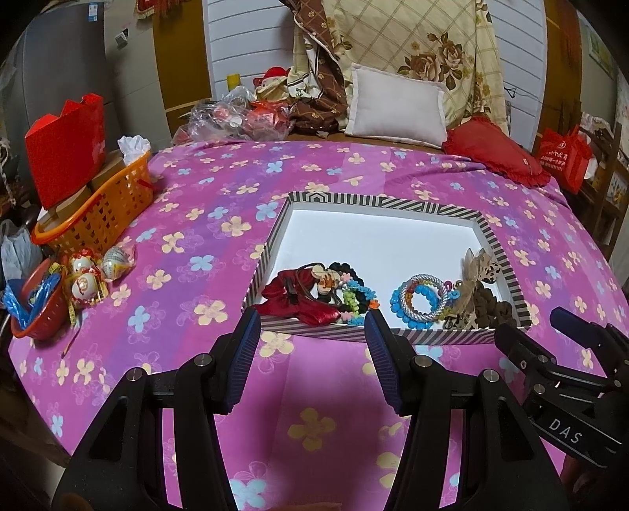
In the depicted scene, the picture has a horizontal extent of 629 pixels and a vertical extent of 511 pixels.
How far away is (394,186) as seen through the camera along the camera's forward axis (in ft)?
1.490

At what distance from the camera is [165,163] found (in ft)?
1.884

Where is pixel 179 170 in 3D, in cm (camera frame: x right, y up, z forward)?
(-35.7, 23.6, 55.9)

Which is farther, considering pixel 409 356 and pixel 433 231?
pixel 433 231

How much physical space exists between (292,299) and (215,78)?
1.255 m

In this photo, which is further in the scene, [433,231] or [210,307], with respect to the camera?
[433,231]

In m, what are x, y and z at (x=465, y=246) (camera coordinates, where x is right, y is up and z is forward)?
(0.243, 0.017, 0.327)

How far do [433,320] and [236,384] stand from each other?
0.717 ft

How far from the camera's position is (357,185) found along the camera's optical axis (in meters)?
0.438

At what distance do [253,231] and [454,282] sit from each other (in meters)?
0.300

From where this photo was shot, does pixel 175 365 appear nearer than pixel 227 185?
Yes

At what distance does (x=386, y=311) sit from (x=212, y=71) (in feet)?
4.304

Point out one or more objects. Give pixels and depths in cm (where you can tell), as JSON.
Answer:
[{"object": "red bowl", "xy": [37, 311]}, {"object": "brown scrunchie", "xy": [486, 299], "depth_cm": 23.6}, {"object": "orange basket", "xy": [98, 208]}, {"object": "striped box lid", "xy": [356, 199], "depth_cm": 36.9}]

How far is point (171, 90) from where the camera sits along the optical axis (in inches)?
36.57

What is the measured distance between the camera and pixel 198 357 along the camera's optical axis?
0.076m

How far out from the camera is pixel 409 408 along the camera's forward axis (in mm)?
63

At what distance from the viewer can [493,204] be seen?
42.6 centimetres

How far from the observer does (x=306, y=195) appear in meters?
0.379
